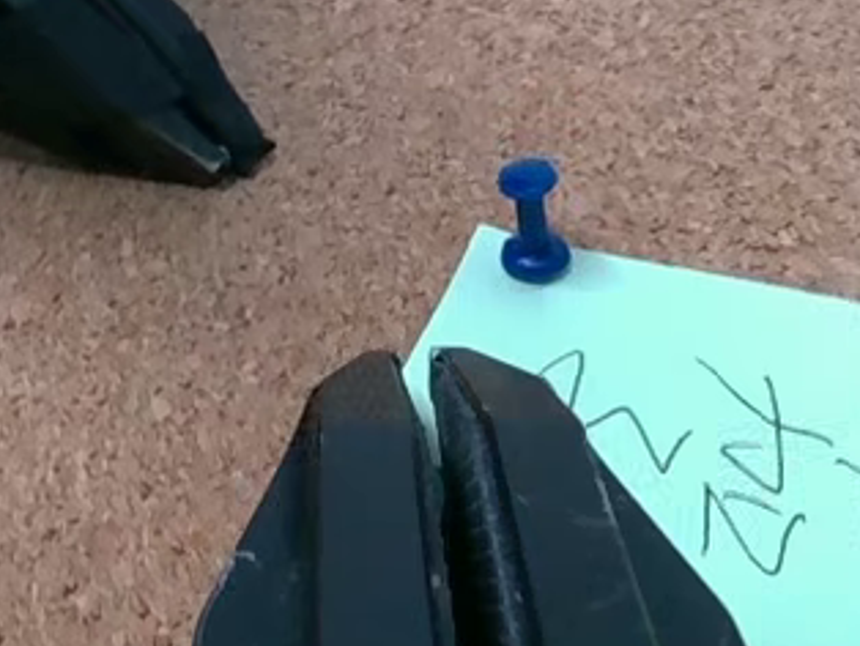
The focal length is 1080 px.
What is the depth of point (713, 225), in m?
0.128
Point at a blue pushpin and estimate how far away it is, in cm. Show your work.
Location: (529, 223)
Opposite edges: (532, 157), (537, 282)
Apparent span = sqrt((537 - 532)^2 + (282 - 157)^2) = 125 px
True span: about 1.5 cm
Distance from the camera = focal length * true span / apparent span = 1080 * 1.5 / 125 = 13.0 cm
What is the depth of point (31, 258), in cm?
14.4
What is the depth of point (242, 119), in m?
0.148
